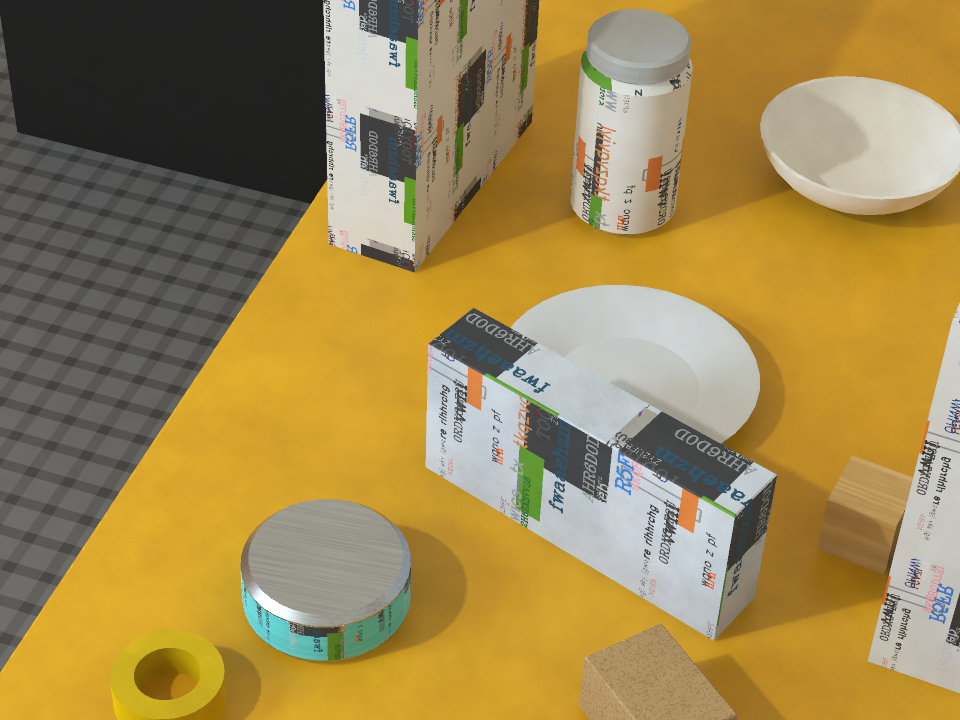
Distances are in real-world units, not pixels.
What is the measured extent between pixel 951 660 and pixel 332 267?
17.61 inches

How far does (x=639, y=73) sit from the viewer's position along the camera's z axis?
47.04 inches

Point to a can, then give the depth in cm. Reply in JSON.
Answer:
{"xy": [326, 580], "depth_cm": 101.8}

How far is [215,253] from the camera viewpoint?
247.5cm

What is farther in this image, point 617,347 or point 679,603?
point 617,347

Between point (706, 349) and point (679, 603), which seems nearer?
point (679, 603)

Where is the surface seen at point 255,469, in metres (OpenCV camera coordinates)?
(-0.122, 0.059, 1.121)

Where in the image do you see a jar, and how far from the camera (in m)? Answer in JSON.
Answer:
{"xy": [631, 121], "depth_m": 1.215}

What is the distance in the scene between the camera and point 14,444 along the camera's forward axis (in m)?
2.227

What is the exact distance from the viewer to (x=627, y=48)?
47.36 inches

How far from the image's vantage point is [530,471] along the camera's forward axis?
106.6 centimetres

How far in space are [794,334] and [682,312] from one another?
0.226ft

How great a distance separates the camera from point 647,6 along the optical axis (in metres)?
1.473

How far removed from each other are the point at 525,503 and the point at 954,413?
0.258 metres

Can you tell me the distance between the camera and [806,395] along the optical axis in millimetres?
1179

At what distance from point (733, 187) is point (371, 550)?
41.4 cm

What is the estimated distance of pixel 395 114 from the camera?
1.175m

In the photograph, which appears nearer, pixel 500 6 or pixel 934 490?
pixel 934 490

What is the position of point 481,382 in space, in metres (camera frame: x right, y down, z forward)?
(0.001, 0.011, 1.053)
